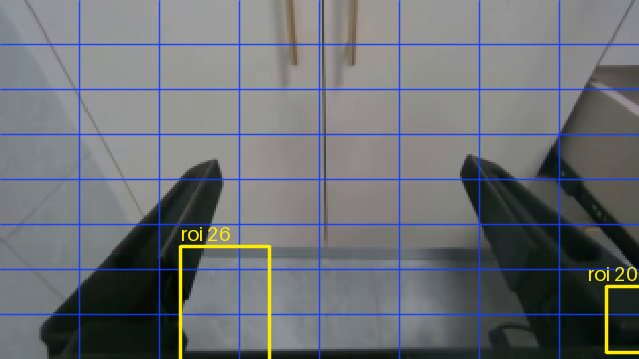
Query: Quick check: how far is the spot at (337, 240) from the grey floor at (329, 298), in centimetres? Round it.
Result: ~15 cm.
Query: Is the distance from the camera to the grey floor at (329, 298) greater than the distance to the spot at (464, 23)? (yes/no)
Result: Yes.
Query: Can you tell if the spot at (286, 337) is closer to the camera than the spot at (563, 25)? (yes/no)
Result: No.
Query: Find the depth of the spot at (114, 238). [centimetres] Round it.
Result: ~66 cm.
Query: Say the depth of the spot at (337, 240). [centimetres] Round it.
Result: ~75 cm.
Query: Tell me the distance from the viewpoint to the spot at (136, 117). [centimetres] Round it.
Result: ~54 cm.
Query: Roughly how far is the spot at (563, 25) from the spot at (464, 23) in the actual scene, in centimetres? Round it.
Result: ~14 cm.
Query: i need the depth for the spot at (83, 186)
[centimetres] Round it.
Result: ~58 cm.
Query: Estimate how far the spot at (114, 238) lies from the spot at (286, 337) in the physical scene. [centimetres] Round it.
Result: ~42 cm.
